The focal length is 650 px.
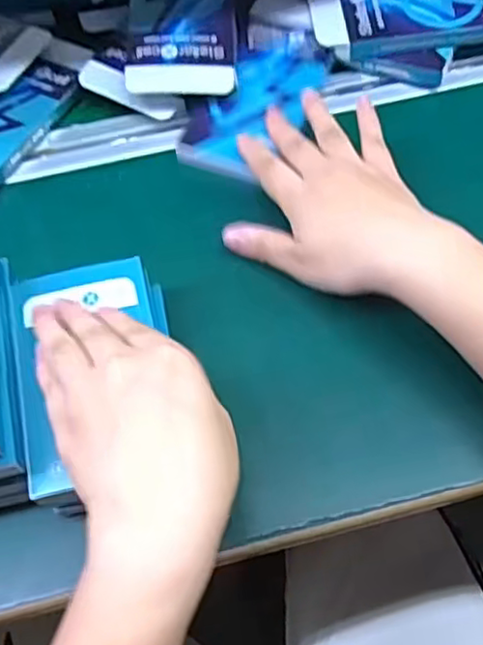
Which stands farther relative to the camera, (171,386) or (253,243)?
(253,243)

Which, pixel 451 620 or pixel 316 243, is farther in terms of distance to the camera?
pixel 451 620

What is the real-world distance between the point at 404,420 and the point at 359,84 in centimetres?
27.8

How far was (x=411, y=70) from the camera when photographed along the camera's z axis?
0.51 metres

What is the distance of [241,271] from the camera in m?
0.42

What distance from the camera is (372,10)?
20.10 inches

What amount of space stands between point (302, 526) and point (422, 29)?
1.209 feet

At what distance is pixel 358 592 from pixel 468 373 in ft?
0.94

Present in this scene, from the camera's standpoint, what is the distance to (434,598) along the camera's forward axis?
0.53m

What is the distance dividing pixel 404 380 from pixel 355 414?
0.111 feet

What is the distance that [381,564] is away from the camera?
0.55 meters

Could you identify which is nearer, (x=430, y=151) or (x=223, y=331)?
(x=223, y=331)

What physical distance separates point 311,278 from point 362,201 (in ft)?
0.18

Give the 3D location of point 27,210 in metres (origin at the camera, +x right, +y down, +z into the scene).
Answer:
(-0.146, -0.074, 0.475)

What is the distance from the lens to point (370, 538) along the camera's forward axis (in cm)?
56.4

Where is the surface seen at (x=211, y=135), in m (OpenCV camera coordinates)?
(-0.019, -0.125, 0.475)

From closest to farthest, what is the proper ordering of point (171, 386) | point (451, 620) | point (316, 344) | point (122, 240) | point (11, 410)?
1. point (171, 386)
2. point (11, 410)
3. point (316, 344)
4. point (122, 240)
5. point (451, 620)

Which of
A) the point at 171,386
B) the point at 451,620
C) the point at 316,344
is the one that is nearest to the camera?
the point at 171,386

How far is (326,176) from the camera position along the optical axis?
400 millimetres

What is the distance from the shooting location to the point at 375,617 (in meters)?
0.52

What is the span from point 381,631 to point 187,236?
35.6 centimetres

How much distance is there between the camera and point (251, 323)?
0.40 m

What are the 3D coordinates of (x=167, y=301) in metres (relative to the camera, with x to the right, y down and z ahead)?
(-0.046, -0.011, 0.420)
